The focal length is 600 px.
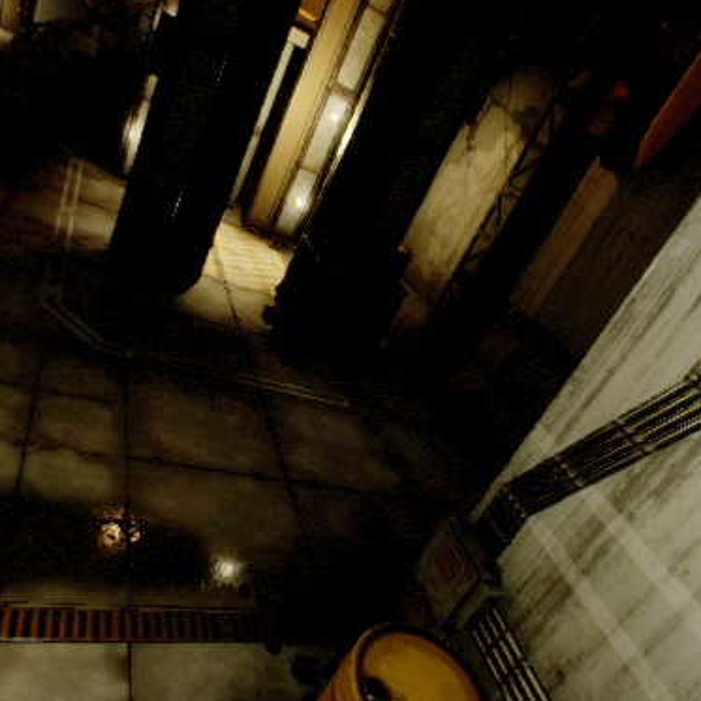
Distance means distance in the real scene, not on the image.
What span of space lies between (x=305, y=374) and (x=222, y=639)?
169 inches

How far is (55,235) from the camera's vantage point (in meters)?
8.12

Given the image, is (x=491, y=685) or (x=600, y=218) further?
(x=600, y=218)

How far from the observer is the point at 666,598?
118 inches

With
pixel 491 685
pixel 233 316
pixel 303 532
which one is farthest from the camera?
pixel 233 316

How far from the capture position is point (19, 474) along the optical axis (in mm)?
4382

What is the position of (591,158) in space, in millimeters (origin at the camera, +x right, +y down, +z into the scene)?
(3561, -2779, 9078)

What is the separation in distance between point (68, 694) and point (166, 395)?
3226mm

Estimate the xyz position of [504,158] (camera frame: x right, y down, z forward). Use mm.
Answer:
(2738, -3329, 10899)

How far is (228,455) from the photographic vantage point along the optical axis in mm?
5661

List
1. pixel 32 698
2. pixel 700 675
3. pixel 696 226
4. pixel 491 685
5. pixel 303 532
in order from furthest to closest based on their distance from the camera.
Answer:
pixel 303 532
pixel 491 685
pixel 696 226
pixel 32 698
pixel 700 675

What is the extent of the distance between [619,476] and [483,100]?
10054 millimetres

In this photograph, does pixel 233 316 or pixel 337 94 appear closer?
pixel 233 316

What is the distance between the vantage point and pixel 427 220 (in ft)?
41.4

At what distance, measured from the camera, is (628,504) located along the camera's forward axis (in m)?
3.31

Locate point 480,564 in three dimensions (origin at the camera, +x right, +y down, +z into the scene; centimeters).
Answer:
(89, 147, 398)

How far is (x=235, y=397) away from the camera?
6.62 m

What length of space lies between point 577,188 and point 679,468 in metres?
6.93

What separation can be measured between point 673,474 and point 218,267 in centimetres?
791

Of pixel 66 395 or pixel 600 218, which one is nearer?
pixel 66 395

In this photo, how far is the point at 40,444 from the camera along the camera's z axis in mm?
4733

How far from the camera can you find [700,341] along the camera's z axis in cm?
322

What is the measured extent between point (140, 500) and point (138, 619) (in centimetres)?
110
